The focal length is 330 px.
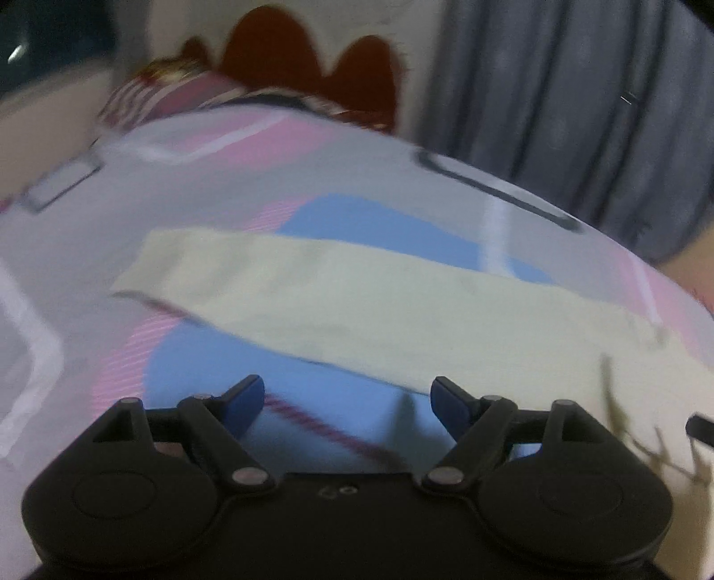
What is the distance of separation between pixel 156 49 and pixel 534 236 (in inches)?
76.56

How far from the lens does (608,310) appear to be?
0.25 metres

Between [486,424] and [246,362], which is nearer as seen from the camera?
[486,424]

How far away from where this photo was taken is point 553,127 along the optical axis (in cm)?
87.9

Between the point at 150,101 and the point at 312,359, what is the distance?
133.5cm

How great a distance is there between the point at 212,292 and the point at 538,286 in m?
0.26

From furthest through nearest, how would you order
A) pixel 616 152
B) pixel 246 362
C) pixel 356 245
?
pixel 616 152
pixel 356 245
pixel 246 362

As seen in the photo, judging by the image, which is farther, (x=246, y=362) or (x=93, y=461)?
(x=246, y=362)

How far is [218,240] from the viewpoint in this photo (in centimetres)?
23.5

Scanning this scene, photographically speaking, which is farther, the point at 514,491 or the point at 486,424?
the point at 486,424

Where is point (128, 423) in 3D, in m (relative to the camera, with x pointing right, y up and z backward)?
(-0.067, -0.036, -0.079)

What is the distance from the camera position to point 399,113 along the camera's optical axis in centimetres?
114.1

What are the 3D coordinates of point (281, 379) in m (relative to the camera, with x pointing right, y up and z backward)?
(-0.038, -0.041, -0.174)

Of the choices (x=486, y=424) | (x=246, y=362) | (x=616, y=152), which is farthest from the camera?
(x=616, y=152)

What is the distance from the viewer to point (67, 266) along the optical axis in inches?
7.52

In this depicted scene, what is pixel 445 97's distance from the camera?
39.31 inches

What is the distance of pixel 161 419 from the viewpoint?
0.293ft

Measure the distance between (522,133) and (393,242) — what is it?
3.370 feet

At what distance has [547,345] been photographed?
0.21 m

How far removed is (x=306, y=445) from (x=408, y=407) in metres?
0.06

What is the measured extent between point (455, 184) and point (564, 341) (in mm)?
230

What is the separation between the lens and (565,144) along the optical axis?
900mm

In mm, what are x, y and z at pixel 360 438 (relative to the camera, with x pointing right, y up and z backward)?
(5, -68, -157)
